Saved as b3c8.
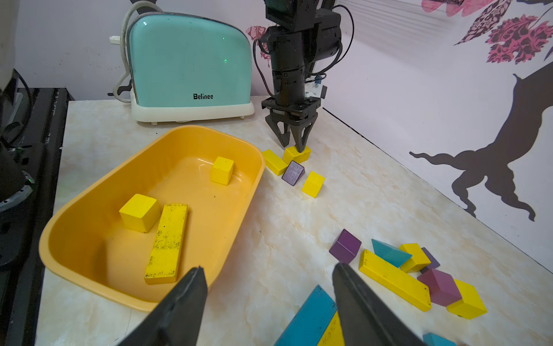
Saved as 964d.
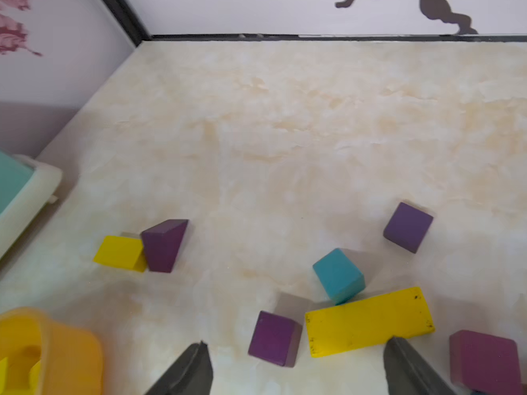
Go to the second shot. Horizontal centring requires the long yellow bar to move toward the left.
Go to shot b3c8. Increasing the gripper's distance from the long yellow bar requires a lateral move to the left.
